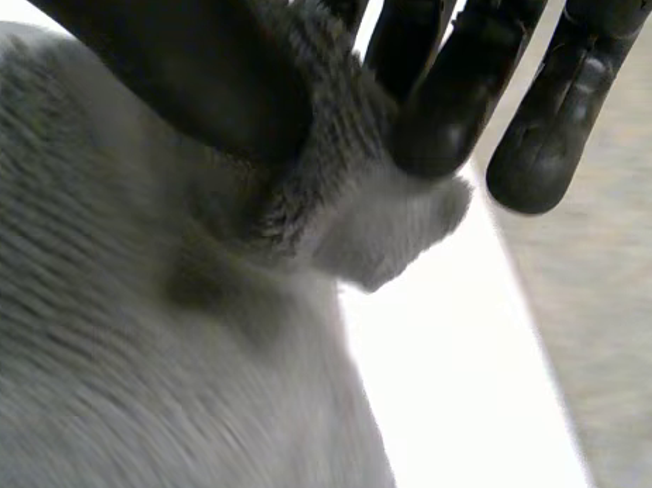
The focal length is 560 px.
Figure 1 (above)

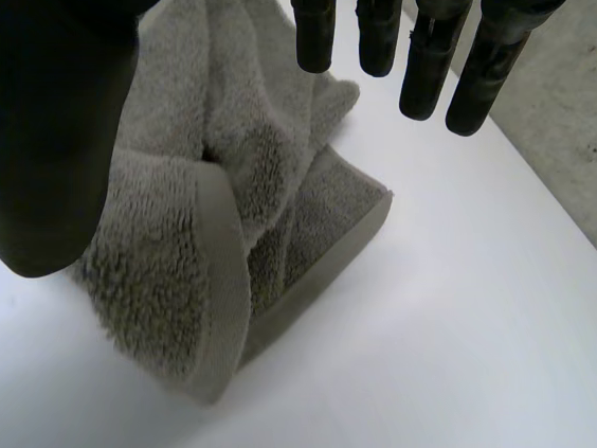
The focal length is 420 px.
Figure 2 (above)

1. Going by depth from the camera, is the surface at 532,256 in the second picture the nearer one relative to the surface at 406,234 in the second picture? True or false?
false
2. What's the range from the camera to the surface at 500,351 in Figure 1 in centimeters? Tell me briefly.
Around 54.0 centimetres.
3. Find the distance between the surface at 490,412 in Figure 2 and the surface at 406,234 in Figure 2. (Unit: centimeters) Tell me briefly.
16.0 centimetres or so.
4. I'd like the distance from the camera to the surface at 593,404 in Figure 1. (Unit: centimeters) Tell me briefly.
That's 59.1 centimetres.
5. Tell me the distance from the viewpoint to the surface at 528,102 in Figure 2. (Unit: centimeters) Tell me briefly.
61.9 centimetres, roughly.
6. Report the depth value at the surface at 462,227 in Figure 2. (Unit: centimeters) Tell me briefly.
The camera is 44.3 centimetres from the surface at 462,227 in Figure 2.
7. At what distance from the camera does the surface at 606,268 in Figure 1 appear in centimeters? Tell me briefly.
Its depth is about 62.1 centimetres.
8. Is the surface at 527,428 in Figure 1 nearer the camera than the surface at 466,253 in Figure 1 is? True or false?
true
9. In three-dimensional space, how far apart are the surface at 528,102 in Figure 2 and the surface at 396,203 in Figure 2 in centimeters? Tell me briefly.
Straight line: 36.1 centimetres.
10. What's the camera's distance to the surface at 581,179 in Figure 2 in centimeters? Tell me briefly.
That's 58.7 centimetres.
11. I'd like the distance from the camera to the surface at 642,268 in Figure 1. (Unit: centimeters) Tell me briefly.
Looks like 59.6 centimetres.
